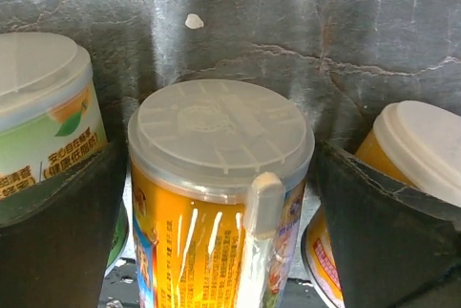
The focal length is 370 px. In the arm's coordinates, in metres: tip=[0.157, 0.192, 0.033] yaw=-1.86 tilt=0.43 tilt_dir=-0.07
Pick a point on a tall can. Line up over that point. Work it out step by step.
Tall can: at (203, 136)
Going straight down, the gripper lands at: (219, 155)
Error right in the picture ~ -0.002 m
Error up in the picture ~ 0.021 m
Picture right, in the arm's axes = (cos(yaw), sin(yaw)) = (cos(-1.86), sin(-1.86)) = (-0.285, -0.958)
Picture up, in the arm's axes = (-sin(yaw), cos(yaw)) = (0.958, -0.285)
Move = error right * picture right + error up * picture up = -0.002 * (-0.285, -0.958) + 0.021 * (0.958, -0.285) = (0.021, -0.004) m
Goal = tip + move = (0.157, 0.192) + (0.021, -0.004) = (0.178, 0.188) m
Length of the move = sqrt(0.021**2 + (-0.004)**2) = 0.021 m
Lined up to begin with (within 0.02 m)? 0.021 >= 0.02, so no
